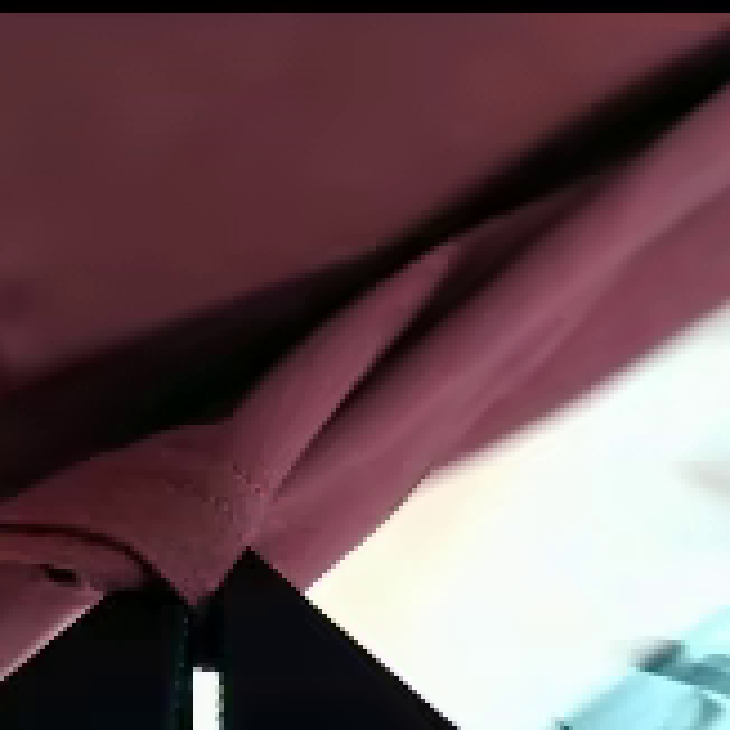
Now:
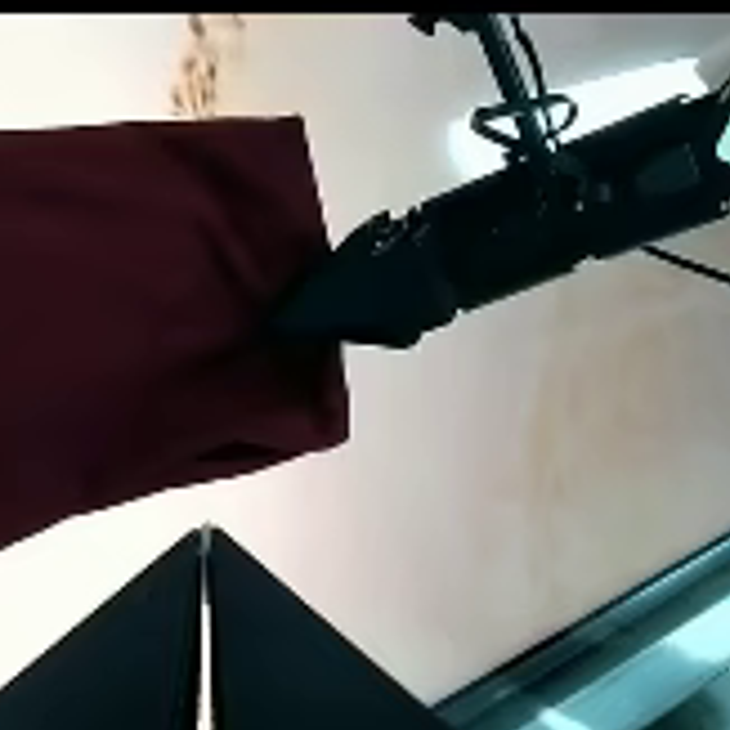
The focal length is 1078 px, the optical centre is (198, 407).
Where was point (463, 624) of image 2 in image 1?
out of view
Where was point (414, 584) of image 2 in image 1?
out of view
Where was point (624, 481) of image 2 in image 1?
out of view
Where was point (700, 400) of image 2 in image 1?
out of view
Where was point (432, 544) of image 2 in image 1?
out of view
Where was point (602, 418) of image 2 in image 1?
out of view
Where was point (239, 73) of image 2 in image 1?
out of view
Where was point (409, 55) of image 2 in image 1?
out of view
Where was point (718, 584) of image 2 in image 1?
out of view
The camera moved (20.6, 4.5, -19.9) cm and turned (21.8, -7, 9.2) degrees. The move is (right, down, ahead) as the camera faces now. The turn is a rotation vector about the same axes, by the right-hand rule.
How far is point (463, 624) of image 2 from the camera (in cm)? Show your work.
In image 1: out of view, so can't triangulate
Estimated depth ≈ 60.8 cm
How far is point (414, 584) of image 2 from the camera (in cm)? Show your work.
In image 1: out of view, so can't triangulate
Estimated depth ≈ 59.0 cm
